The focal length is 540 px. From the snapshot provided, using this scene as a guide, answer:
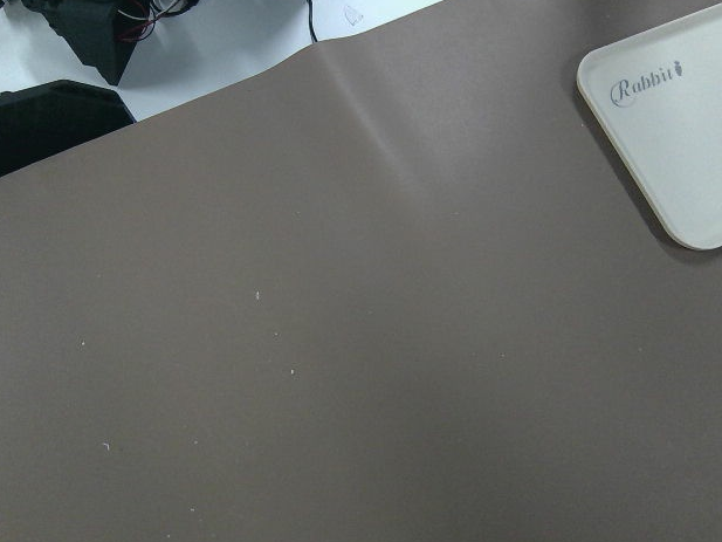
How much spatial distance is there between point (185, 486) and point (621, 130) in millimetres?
497

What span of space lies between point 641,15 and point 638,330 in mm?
331

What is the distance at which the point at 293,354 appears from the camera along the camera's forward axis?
17.84 inches

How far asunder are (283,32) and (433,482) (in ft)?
1.759

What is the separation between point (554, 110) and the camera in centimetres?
52.3

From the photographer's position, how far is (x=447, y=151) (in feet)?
1.669

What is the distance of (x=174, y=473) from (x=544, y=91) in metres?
0.475

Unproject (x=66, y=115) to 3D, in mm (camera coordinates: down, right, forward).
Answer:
(-140, -266, 492)

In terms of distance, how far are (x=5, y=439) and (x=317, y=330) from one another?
0.849 feet

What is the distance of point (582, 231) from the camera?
489 millimetres

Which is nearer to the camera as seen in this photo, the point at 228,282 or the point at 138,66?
the point at 228,282

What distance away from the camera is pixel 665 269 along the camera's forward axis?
1.579 ft

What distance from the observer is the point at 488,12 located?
0.553 m

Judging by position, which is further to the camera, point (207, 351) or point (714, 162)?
point (714, 162)

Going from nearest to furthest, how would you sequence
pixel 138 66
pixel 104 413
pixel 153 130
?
pixel 104 413
pixel 153 130
pixel 138 66

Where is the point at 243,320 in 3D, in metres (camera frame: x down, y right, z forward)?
(0.041, -0.099, 0.460)

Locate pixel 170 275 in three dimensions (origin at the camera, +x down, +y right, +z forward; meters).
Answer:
(0.004, -0.164, 0.469)

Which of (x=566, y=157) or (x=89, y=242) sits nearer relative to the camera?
(x=89, y=242)

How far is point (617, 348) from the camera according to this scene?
0.461 metres

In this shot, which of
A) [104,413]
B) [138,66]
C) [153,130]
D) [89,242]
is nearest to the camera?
[104,413]

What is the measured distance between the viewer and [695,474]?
433mm

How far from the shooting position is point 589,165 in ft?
1.665

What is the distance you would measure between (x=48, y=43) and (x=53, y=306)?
371 mm
